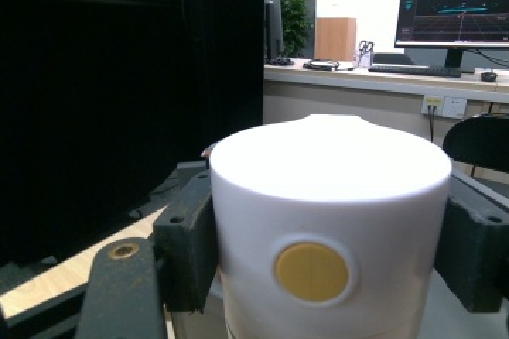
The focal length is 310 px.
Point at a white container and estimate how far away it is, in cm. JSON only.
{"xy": [331, 182], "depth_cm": 6.5}
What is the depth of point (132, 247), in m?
0.069
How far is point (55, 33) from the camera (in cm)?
101.9
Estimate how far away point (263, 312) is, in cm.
7.5
